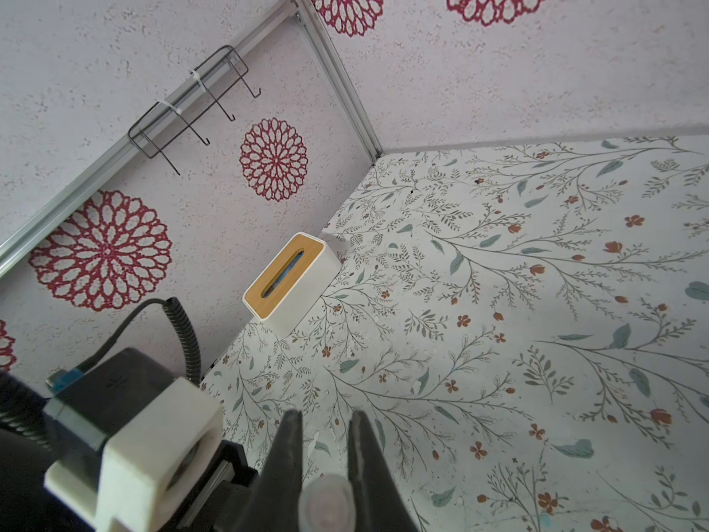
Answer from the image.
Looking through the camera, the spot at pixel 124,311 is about 53 centimetres away.
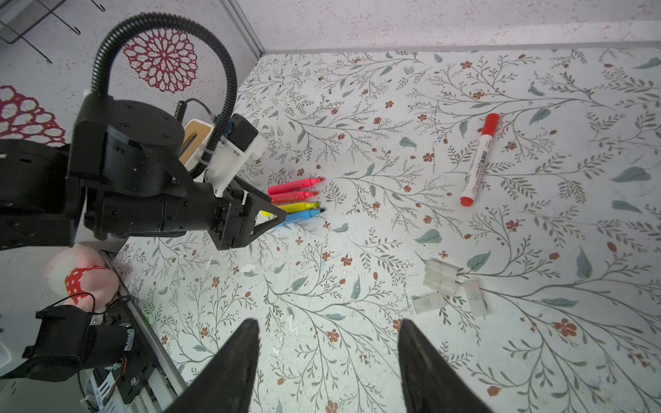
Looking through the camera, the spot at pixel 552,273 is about 25 centimetres away.
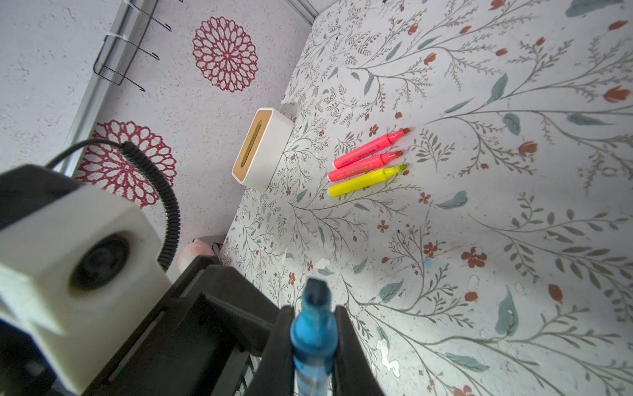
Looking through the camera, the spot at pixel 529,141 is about 18 centimetres away.
